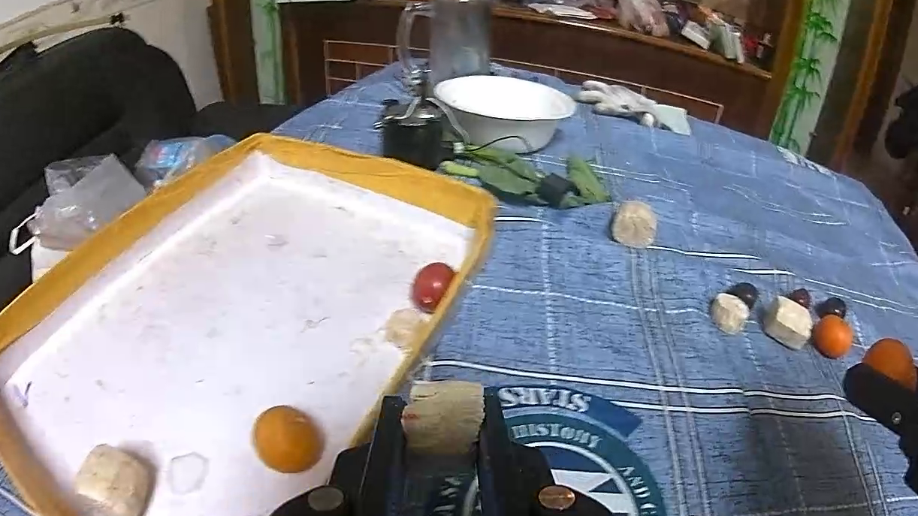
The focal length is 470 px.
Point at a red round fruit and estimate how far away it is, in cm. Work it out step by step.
Position in the image: (430, 285)
Endpoints: (419, 307), (441, 263)
Apparent size = sqrt((441 - 419)^2 + (307 - 263)^2) = 49 px
Real size: about 3.0 cm
Depth = focal length * real size / apparent size = 470 * 3.0 / 49 = 28.8 cm
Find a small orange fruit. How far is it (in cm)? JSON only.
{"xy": [288, 440], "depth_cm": 18.7}
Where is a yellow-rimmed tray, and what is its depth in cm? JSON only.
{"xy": [250, 288], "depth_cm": 28.9}
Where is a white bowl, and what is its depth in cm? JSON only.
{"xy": [505, 101], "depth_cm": 51.0}
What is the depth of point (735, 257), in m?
0.352
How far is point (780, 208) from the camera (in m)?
0.443
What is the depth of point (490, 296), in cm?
30.6
